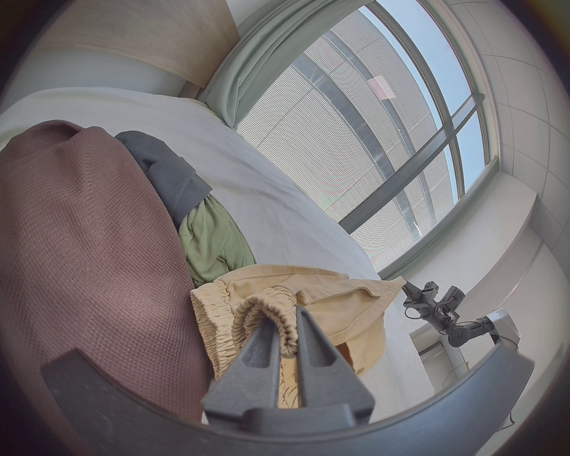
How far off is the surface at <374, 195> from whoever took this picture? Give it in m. 1.332 m
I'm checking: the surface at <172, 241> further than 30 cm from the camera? nope
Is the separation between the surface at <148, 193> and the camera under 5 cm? nope
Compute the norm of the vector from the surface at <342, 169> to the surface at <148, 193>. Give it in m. 1.349 m
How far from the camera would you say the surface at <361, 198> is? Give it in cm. 138.9 cm
